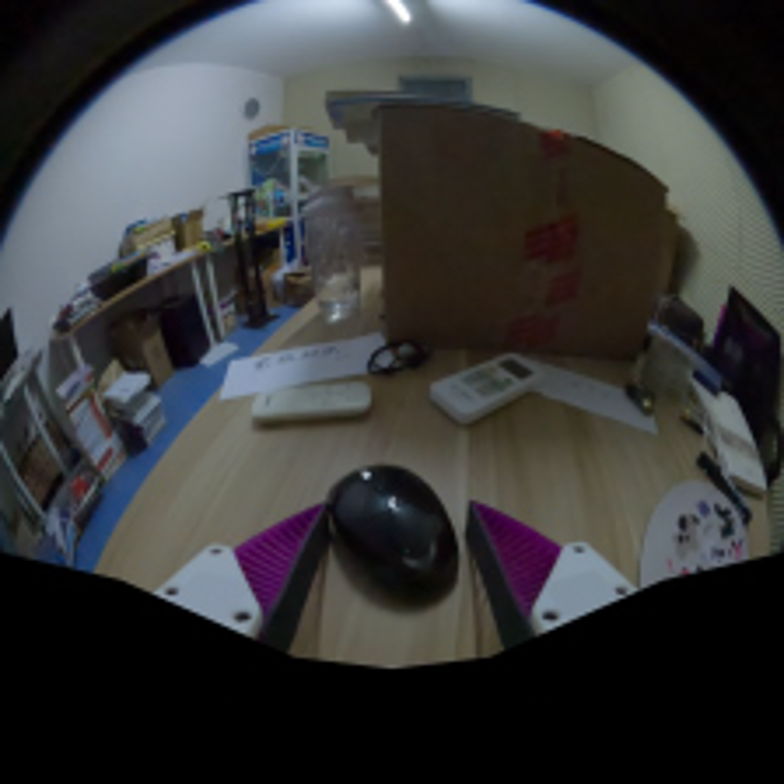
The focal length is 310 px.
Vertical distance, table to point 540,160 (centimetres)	26.0
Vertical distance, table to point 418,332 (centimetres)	2.3
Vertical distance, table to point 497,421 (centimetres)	0.0
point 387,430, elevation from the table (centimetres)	0.0
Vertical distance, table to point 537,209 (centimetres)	19.5
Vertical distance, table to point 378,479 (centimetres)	4.0
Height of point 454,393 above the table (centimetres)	1.6
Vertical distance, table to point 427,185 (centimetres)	20.9
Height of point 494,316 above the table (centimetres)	5.1
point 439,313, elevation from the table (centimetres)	5.0
